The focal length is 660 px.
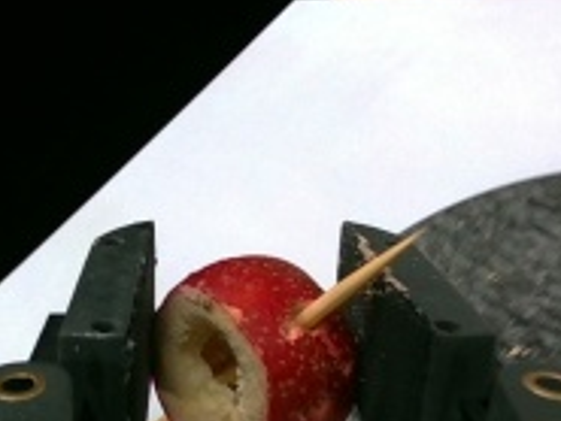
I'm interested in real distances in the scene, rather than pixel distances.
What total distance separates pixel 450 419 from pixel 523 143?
27.4cm

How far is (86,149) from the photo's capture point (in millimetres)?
1037

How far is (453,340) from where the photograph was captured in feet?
0.240

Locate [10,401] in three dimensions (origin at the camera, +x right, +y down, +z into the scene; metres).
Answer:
(-0.027, 0.019, 0.063)

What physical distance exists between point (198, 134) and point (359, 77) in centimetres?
13.4

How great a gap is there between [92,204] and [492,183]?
320 mm

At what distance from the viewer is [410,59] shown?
0.430m

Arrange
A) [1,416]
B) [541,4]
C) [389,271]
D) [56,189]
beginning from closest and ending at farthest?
[1,416], [389,271], [541,4], [56,189]

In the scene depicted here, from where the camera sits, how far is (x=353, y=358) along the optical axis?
0.094m

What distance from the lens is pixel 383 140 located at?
385mm

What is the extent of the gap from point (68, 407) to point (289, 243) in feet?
0.981

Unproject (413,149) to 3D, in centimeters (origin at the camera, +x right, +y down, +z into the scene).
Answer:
(7.0, -3.2, 36.6)

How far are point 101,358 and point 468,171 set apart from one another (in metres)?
0.286

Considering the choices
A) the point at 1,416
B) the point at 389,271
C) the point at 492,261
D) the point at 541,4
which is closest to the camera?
the point at 1,416

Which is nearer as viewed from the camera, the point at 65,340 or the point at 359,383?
the point at 65,340

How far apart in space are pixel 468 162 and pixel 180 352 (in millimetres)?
270

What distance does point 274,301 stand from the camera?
9.2cm

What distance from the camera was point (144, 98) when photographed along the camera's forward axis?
1.068 metres

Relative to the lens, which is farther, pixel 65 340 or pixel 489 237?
pixel 489 237

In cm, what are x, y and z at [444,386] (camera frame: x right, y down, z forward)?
(1.8, 1.9, 7.4)

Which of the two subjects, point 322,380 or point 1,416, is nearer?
point 1,416

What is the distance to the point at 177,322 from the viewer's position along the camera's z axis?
94 mm

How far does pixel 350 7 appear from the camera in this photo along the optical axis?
1.725 ft
